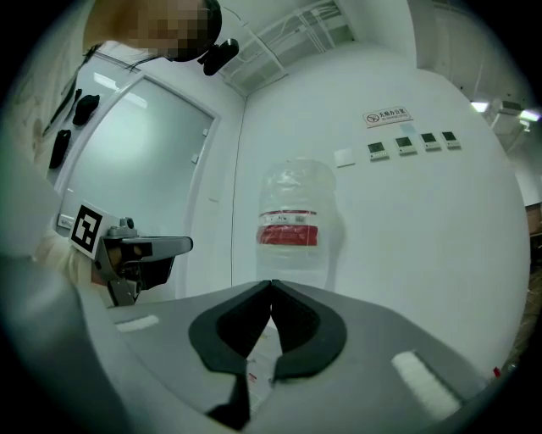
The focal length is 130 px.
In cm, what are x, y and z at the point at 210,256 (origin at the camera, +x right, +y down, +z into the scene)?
(-49.1, 33.3, 95.2)

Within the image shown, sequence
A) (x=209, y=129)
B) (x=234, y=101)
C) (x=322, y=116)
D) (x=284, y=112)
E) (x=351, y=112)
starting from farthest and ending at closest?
(x=234, y=101)
(x=209, y=129)
(x=284, y=112)
(x=322, y=116)
(x=351, y=112)

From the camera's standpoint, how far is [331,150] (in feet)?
1.951

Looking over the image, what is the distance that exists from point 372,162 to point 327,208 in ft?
1.173

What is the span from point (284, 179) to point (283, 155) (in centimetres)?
47.8

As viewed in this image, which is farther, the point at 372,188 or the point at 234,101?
the point at 234,101

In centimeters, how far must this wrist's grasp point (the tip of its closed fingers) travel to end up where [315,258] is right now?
27.4

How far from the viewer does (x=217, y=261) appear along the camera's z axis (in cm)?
92.3

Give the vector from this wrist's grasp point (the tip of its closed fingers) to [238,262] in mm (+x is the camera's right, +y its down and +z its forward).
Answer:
(-206, 253, 683)

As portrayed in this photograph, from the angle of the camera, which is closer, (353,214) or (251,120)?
(353,214)

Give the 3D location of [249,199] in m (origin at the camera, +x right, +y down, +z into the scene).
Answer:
(-0.150, -0.108, 0.869)

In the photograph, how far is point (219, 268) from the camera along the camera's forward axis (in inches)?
34.95

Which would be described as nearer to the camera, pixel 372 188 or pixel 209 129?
pixel 372 188

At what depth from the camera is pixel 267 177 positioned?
1.484 feet

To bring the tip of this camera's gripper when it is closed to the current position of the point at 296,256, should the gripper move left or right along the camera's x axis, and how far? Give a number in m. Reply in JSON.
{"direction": "right", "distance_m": 0.077}

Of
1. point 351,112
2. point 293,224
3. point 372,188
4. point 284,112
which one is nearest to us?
point 293,224

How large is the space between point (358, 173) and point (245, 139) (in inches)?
42.32

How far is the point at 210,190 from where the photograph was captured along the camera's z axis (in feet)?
3.454

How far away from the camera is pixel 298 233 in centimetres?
35.0

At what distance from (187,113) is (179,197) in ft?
2.978

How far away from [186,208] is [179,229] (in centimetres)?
17.4

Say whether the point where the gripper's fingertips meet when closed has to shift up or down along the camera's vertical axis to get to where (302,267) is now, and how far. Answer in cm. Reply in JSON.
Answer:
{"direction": "down", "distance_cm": 8.7}

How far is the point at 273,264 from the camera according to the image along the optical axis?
351mm

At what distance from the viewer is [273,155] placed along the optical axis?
844 millimetres

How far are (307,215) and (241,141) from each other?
46.40 inches

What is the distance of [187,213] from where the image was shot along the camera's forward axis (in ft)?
2.928

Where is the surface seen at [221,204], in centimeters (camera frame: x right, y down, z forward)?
(-43.3, -9.3, 107.0)
